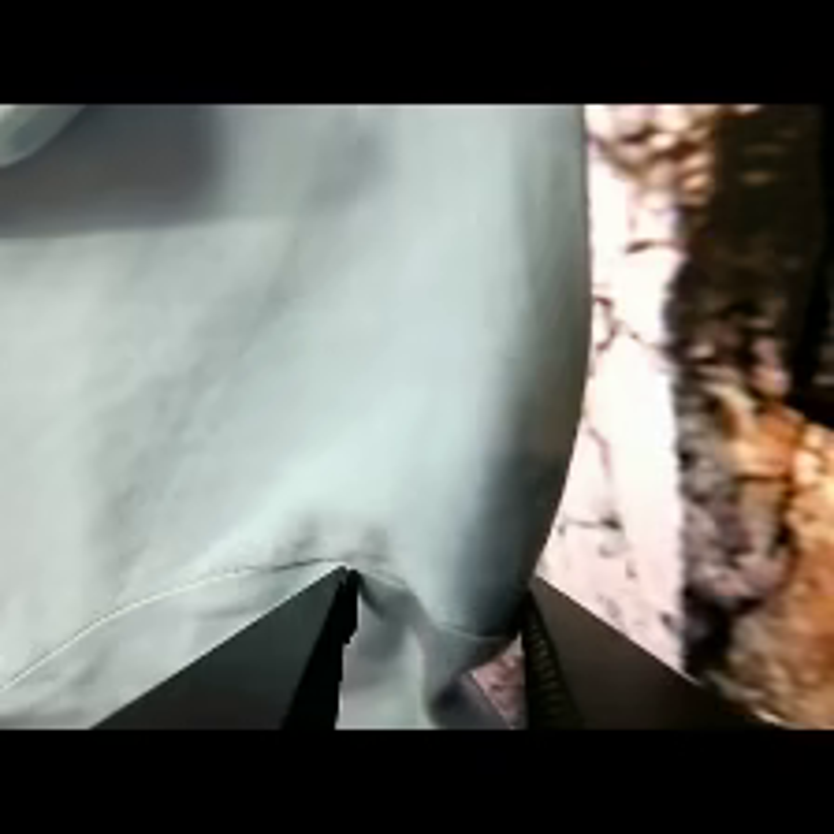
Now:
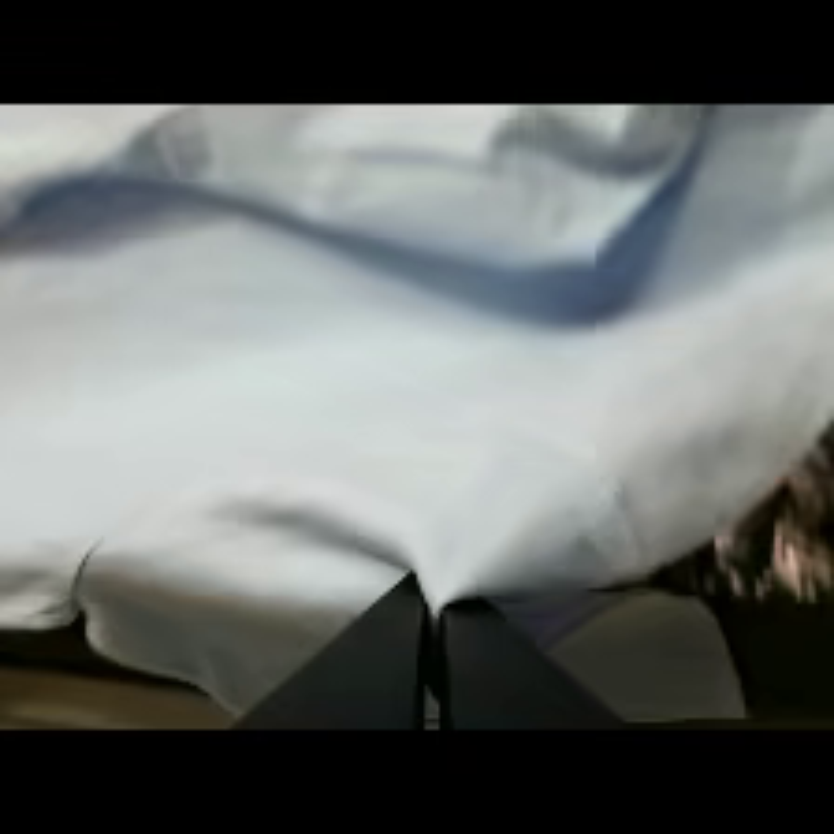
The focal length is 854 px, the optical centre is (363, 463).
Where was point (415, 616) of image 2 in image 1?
on the gripper
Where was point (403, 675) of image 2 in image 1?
on the gripper
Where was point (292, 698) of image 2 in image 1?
on the gripper
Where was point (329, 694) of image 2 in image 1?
on the gripper
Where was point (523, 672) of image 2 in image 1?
on the gripper
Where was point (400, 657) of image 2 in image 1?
on the gripper
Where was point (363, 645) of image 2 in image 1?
on the gripper
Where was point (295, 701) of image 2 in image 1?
on the gripper
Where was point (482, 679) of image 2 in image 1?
on the gripper
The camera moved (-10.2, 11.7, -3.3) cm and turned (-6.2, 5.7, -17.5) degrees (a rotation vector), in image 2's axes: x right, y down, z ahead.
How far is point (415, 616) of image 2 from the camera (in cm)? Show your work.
In image 1: it moves with the camera, so can't triangulate
Depth ≈ 13.9 cm
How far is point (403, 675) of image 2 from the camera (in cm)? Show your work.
In image 1: it moves with the camera, so can't triangulate
Depth ≈ 11.9 cm
